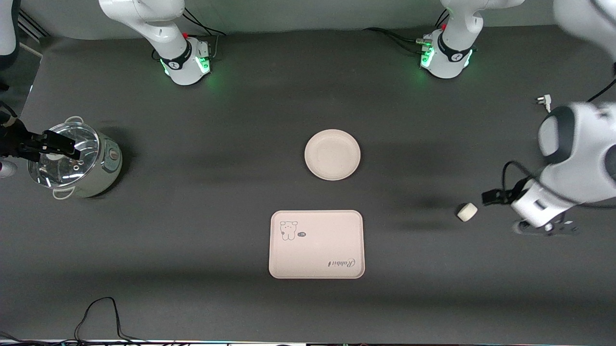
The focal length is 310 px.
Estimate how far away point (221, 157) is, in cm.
115.0
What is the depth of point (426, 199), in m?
1.06
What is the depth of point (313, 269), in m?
1.00
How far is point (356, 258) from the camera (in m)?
1.00
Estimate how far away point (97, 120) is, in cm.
123.0
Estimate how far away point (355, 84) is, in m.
1.23
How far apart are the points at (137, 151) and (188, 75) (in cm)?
34.8
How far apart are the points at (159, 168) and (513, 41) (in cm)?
148.0
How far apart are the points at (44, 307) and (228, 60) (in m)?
1.08
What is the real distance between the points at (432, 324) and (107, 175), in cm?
116.2
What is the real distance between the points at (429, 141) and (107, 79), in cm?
130.3
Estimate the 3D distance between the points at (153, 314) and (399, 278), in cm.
77.3
